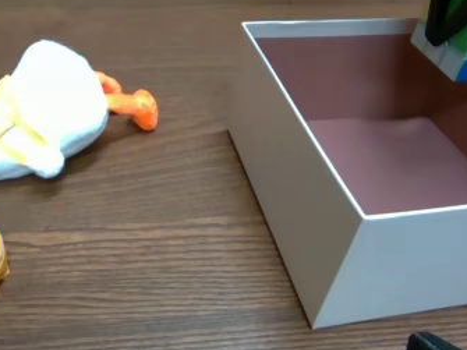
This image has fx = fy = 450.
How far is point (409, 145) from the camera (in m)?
0.374
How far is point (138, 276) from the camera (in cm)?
27.4
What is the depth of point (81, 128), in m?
0.317
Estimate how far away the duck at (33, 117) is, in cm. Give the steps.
Physical size ≈ 7.6 cm
Edge pixels: (12, 73), (60, 172)
Size in the image = √((60 − 12)² + (172 − 73)²) = 110 px
Depth = focal length × physical size / size in the image = 450 × 7.6 / 110 = 31.1 cm
